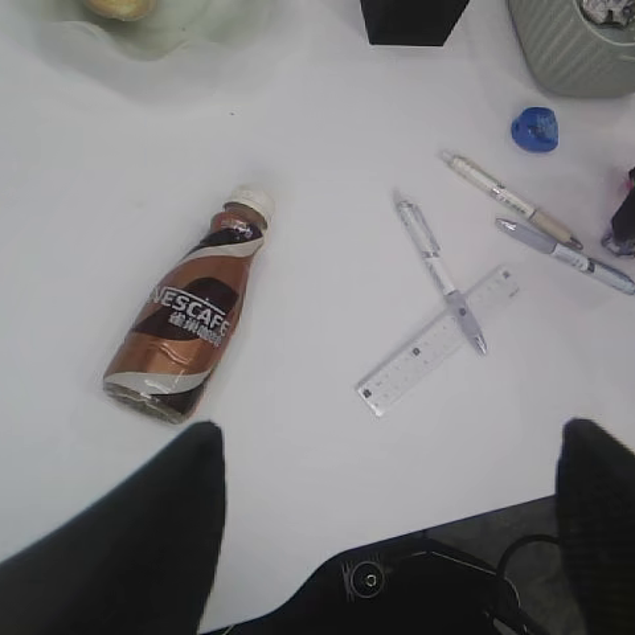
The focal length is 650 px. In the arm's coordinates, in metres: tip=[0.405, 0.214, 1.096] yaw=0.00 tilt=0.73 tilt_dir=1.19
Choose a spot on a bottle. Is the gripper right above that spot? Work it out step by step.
Bottle: at (163, 364)
Spot straight below the gripper: (224, 486)
Error right in the image: about -0.046 m
Error up in the image: about 0.068 m
Image right, in the arm's axes = (cos(yaw), sin(yaw)) = (cos(0.00), sin(0.00)) = (1.000, 0.000)
Image up, in the arm's axes = (-sin(yaw), cos(yaw)) = (0.000, 1.000)
Move = error right * image right + error up * image up = -0.046 * (1.000, 0.000) + 0.068 * (0.000, 1.000) = (-0.046, 0.068) m
New position = tip + move = (0.405, 0.214) + (-0.046, 0.068) = (0.359, 0.282) m
Length of the move = sqrt((-0.046)^2 + 0.068^2) = 0.082 m
Lined up (within 0.02 m)? 0.082 >= 0.02, so no
